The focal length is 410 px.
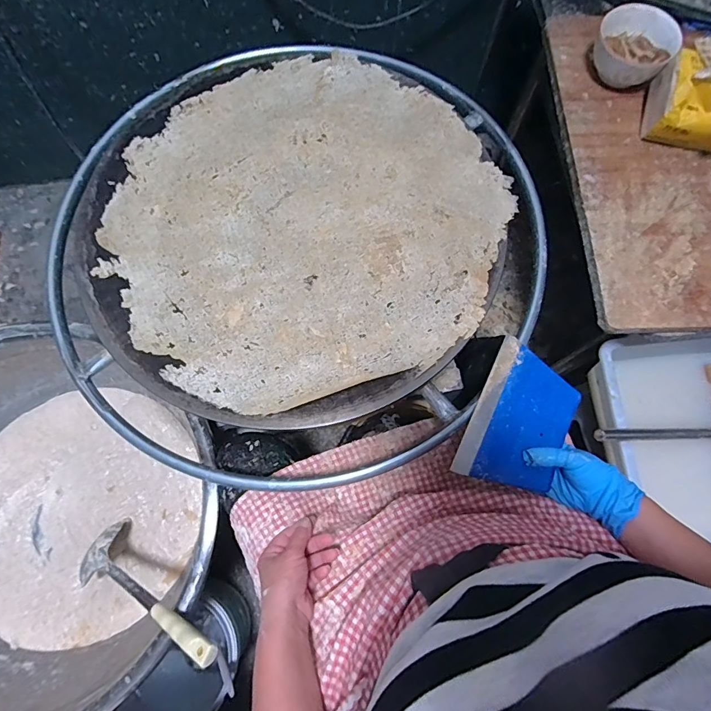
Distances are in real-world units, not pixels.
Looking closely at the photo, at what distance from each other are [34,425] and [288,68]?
789 mm

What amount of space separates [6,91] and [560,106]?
3.956ft

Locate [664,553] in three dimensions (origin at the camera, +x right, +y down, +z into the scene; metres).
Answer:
(0.321, 0.206, 0.413)

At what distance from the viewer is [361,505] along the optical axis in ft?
1.94

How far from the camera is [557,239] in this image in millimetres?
1111

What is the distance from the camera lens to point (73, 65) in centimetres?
96.9

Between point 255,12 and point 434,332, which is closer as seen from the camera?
point 434,332

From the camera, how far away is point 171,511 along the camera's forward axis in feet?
2.52

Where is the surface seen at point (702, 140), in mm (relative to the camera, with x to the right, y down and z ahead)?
(504, -310, 587)

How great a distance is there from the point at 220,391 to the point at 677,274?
62.7 cm

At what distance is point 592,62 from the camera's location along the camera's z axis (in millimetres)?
673

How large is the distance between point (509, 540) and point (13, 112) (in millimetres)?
1421

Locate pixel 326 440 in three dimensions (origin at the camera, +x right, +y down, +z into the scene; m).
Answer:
(-0.072, 0.214, 1.040)

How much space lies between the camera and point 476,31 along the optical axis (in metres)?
0.96

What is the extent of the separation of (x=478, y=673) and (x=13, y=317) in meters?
1.39

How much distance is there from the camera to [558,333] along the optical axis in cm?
109.9

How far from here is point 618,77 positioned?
62.8cm

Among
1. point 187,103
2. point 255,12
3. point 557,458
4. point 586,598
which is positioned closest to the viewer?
point 586,598

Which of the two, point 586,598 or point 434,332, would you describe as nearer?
point 586,598

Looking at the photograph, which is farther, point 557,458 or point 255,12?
point 255,12

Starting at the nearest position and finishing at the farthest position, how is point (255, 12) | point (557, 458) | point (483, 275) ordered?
point (557, 458)
point (483, 275)
point (255, 12)

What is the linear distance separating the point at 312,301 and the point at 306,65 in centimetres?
39.6

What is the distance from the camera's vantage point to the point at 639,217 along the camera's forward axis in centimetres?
58.4
